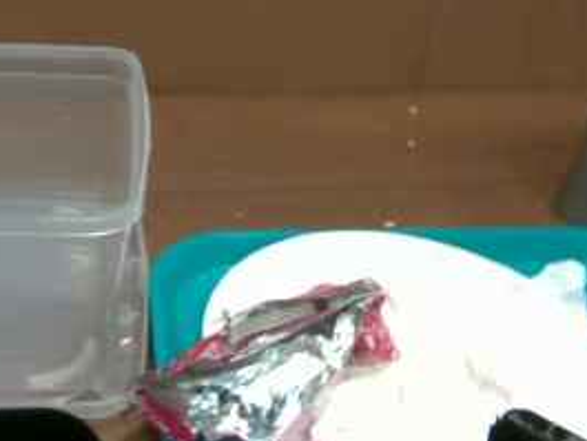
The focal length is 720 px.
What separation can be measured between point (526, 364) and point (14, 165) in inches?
11.70

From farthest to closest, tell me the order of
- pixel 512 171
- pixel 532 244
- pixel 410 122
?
pixel 410 122
pixel 512 171
pixel 532 244

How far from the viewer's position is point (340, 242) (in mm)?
405

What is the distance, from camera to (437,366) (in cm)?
35.7

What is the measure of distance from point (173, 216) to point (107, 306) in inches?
6.69

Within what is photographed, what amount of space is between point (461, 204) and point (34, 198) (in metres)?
0.280

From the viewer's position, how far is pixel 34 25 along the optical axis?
0.546 metres

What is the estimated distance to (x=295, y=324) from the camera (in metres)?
0.301

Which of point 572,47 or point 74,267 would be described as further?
point 572,47

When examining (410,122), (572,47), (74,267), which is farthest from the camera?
(572,47)

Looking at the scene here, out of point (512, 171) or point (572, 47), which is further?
point (572, 47)

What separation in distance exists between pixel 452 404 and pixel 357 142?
273 mm

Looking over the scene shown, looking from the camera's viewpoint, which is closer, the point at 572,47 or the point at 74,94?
the point at 74,94

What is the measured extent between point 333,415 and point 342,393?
1.5cm

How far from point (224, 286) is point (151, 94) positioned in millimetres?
294

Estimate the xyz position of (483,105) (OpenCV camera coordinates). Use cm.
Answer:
(15.9, -10.1, 66.3)

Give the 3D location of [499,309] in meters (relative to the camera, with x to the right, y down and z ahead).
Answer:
(0.100, 0.044, 0.390)

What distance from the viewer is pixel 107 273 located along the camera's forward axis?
0.264 meters

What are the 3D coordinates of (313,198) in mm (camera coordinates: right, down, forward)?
(11, -15, 489)

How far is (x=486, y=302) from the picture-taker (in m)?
0.393

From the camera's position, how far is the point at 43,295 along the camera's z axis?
267 millimetres

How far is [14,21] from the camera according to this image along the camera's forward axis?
539mm

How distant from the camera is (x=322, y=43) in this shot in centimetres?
62.5
